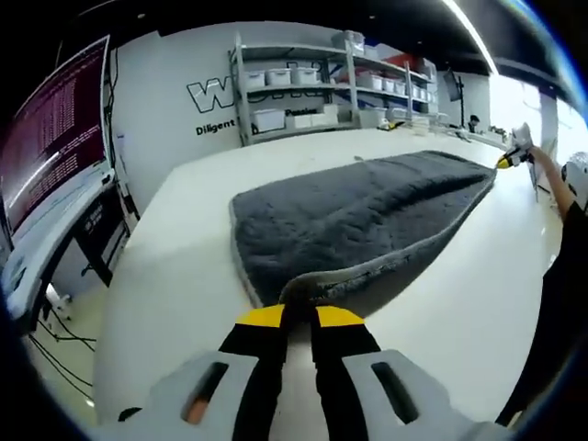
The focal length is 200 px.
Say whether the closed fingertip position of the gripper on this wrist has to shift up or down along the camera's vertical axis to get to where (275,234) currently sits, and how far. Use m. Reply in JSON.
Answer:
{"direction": "up", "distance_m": 0.033}

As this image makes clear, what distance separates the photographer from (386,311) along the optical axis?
0.13 metres

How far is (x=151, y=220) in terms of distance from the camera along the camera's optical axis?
0.33 m

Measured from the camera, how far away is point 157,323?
0.429ft

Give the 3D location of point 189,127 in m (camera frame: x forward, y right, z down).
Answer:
(2.043, -1.412, -1.211)

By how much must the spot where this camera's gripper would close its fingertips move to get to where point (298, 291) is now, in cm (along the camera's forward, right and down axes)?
(0.0, 0.3, -0.3)

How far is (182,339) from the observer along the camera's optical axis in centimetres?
12.1

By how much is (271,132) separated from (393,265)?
7.547 ft

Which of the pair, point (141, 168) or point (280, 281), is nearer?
point (280, 281)

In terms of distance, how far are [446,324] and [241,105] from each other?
2.83 m

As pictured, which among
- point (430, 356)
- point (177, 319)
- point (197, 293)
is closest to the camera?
point (430, 356)

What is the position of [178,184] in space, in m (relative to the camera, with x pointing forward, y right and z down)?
(0.537, -0.386, -0.117)

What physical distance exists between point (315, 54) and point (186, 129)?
2.07m

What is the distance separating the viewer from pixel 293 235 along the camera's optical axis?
8.79 inches

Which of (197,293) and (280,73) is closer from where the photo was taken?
(197,293)

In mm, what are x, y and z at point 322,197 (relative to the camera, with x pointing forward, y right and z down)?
(305, 38, -35)

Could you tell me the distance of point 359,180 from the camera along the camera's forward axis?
0.35 meters

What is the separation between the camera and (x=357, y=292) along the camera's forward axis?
134 mm

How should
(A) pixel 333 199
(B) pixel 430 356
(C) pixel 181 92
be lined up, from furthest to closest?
(C) pixel 181 92 → (A) pixel 333 199 → (B) pixel 430 356

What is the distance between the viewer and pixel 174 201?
1.327 feet

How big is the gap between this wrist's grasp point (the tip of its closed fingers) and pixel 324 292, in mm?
21

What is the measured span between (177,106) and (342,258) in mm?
2741

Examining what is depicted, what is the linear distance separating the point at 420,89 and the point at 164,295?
473.3cm

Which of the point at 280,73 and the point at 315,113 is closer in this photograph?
the point at 280,73

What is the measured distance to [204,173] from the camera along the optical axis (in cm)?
60.0

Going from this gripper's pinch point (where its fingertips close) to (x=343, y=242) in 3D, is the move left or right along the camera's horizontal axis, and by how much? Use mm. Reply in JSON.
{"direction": "right", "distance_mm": 50}

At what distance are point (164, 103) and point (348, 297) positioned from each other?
2.81 meters
